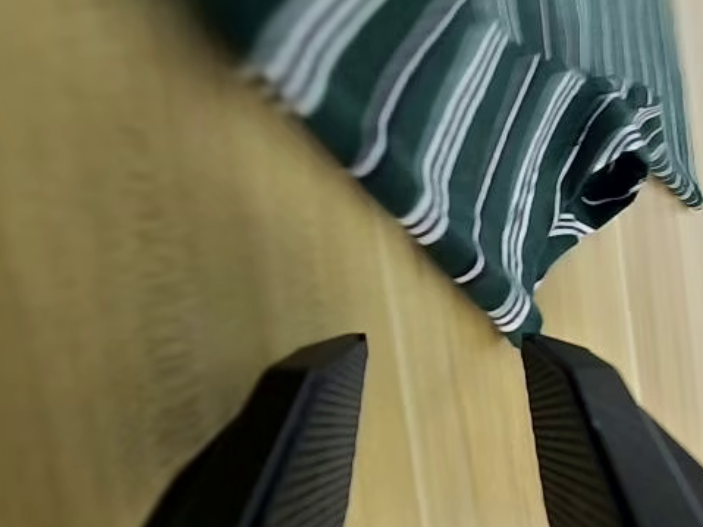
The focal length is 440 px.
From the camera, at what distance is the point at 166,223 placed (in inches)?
3.83

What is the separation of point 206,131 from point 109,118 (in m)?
0.02

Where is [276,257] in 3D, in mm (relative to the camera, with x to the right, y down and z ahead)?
(-18, -1, 112)

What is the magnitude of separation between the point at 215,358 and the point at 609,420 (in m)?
0.08

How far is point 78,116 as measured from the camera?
9.1 centimetres

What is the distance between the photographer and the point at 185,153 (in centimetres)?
10.2

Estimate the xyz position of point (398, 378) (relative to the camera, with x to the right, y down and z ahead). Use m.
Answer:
(0.014, 0.035, 0.133)

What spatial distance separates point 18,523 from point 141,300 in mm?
42

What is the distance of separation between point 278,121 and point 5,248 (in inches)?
2.45

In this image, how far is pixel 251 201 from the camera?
0.11m

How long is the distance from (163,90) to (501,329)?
0.13 meters

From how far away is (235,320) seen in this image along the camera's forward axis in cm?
10.4

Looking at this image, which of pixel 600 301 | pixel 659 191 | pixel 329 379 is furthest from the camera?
pixel 659 191

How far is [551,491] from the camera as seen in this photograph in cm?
7.1

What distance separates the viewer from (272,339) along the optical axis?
0.11 metres

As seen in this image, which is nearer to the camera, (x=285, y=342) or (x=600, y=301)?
(x=285, y=342)

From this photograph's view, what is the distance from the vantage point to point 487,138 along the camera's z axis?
0.518ft

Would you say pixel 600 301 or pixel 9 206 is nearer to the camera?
pixel 9 206

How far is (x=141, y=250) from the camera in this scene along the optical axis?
9.4 centimetres

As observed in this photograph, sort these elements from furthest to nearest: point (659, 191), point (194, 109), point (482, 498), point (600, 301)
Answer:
point (659, 191) > point (600, 301) > point (482, 498) > point (194, 109)

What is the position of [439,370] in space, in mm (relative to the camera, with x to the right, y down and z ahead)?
(29, 36, 144)

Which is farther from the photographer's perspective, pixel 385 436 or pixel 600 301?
pixel 600 301
